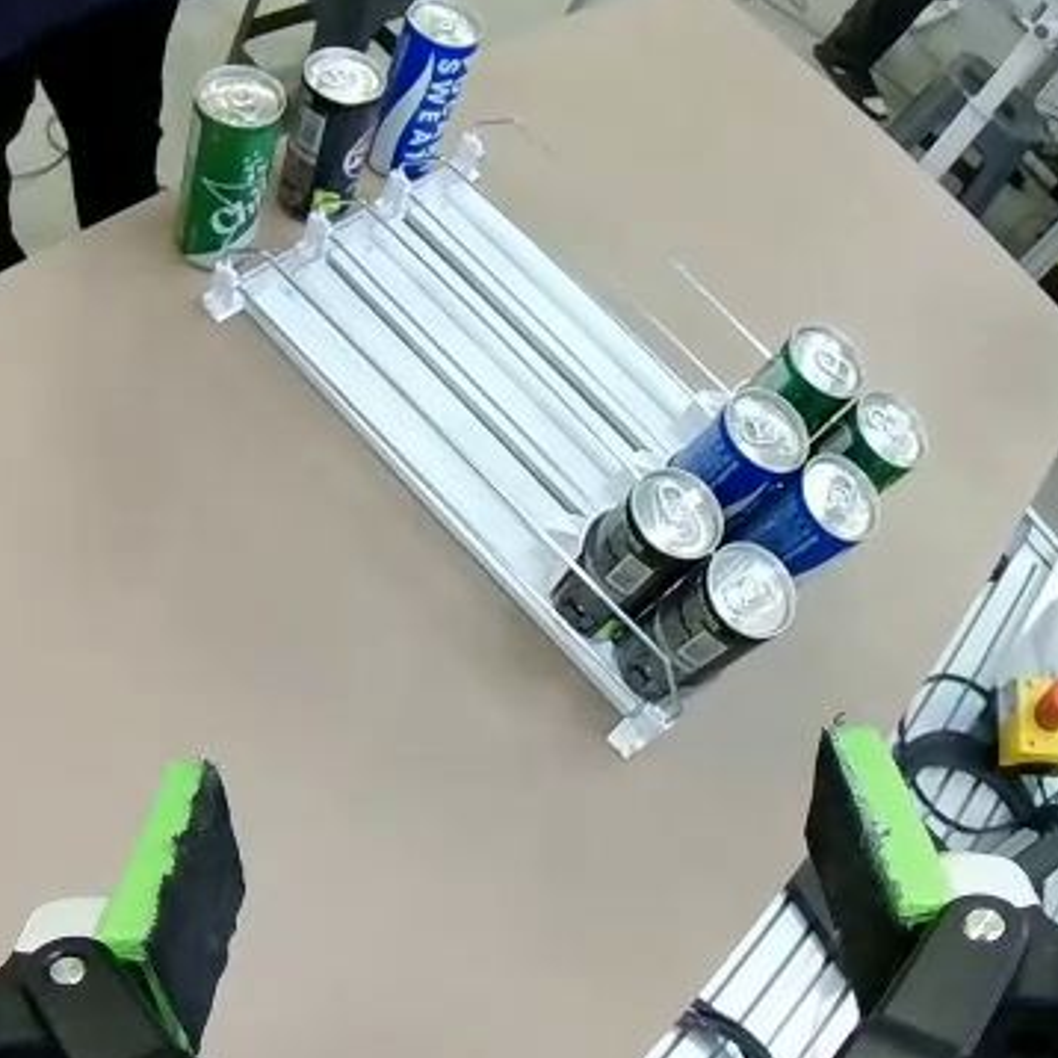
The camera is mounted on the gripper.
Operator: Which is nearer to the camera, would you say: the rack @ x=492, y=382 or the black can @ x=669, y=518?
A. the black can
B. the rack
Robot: A
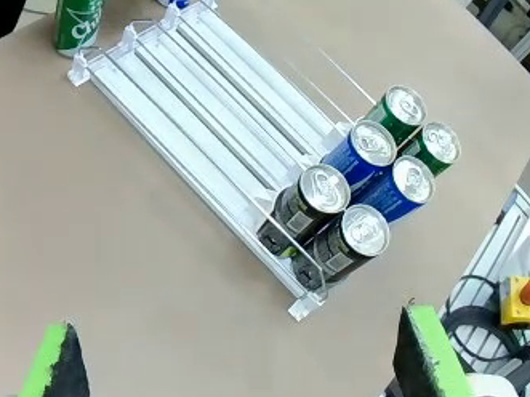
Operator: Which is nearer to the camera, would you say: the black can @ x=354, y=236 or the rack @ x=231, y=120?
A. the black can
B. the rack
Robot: A
